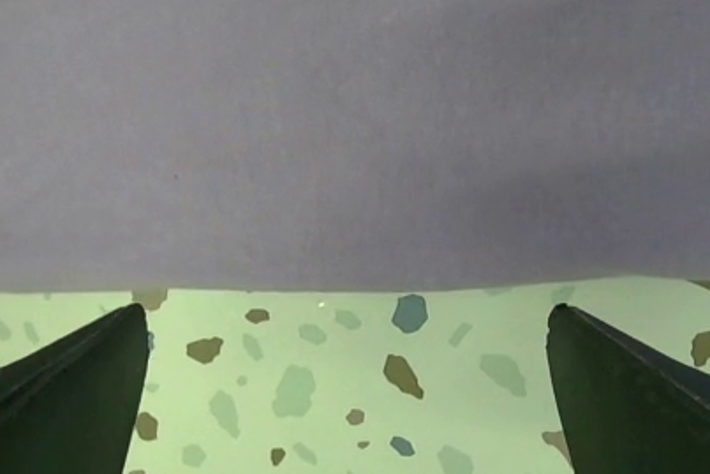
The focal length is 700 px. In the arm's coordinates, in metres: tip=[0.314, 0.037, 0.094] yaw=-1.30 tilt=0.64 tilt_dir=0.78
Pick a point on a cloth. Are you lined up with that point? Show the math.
Cloth: at (117, 44)
Where the gripper would land, going straight down: (438, 213)
Error right in the picture ≈ -0.116 m
Error up in the picture ≈ 0.051 m
Picture right, in the arm's axes = (cos(yaw), sin(yaw)) = (cos(-1.30), sin(-1.30)) = (0.267, -0.964)
Picture up, in the arm's axes = (-sin(yaw), cos(yaw)) = (0.964, 0.267)
Move = error right * picture right + error up * picture up = -0.116 * (0.267, -0.964) + 0.051 * (0.964, 0.267) = (0.018, 0.125) m
New position = tip + move = (0.314, 0.037) + (0.018, 0.125) = (0.332, 0.162) m
Length of the move = sqrt(0.018^2 + 0.125^2) = 0.126 m
Lined up (within 0.02 m)? 0.126 >= 0.02, so no
